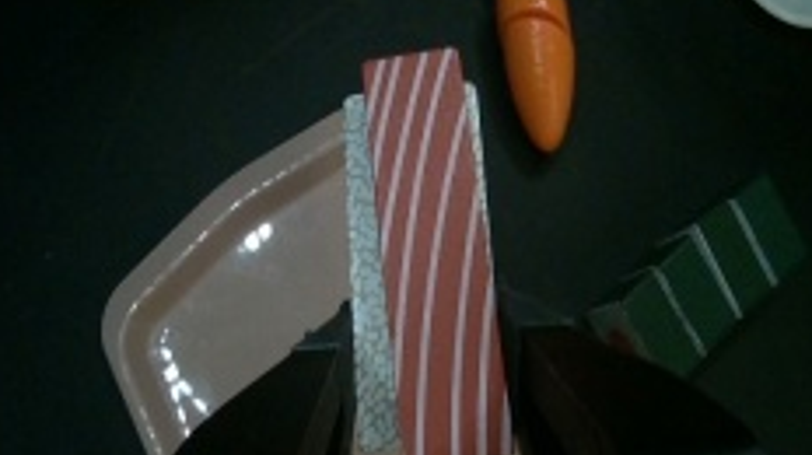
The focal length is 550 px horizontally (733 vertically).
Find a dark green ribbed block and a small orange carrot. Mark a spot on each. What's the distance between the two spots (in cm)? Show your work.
Dark green ribbed block: pixel (701, 281), depth ≈ 25.4 cm
Small orange carrot: pixel (533, 50), depth ≈ 27.6 cm
Offset in the image plane ≈ 11.3 cm
Depth offset = 27.6 − 25.4 = 2.2 cm
Distance = √(offset in the image plane² + depth offset²) = √(11.3² + 2.2²) = 11.5 cm
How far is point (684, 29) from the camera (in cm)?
31.9
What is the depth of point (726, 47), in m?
0.319
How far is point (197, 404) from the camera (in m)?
0.264
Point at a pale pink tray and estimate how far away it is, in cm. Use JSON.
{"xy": [208, 309], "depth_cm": 27.2}
